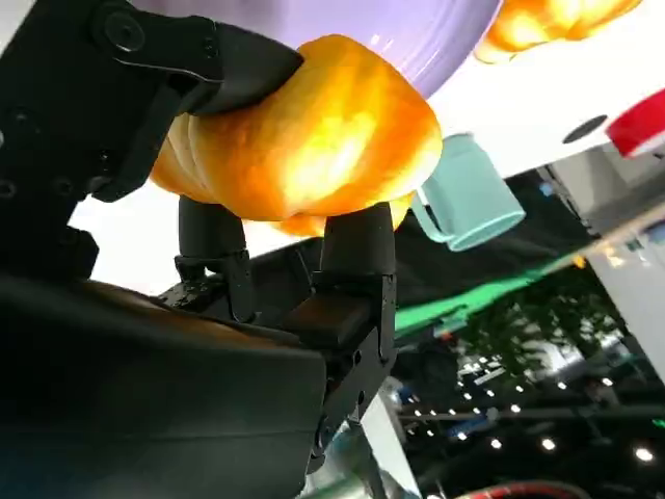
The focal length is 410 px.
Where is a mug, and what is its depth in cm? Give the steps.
Position in the image: (474, 207)
Edges: (419, 222), (496, 171)
Size in pixels = √((496 − 419)² + (222 − 171)²) = 92 px
Real size ≈ 8.8 cm
Distance = focal length × real size ÷ size in pixels = 410 × 8.8 ÷ 92 = 39.2 cm
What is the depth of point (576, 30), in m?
0.232
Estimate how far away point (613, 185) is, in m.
1.755
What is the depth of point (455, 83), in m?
0.311
